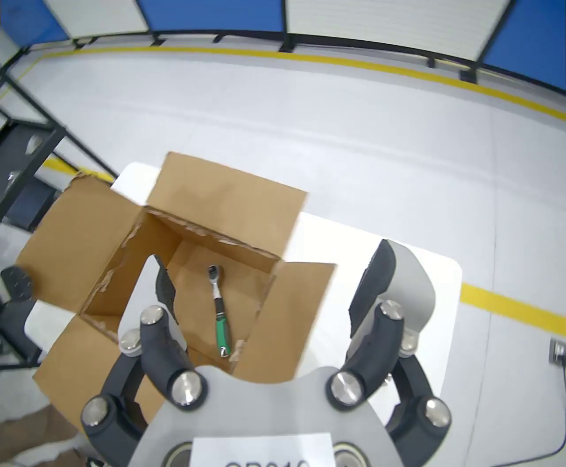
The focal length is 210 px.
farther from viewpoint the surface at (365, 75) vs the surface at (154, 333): The surface at (365, 75)
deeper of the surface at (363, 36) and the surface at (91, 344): The surface at (363, 36)
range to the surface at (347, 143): 140 cm
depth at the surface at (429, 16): 128 cm
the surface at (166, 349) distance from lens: 7 cm
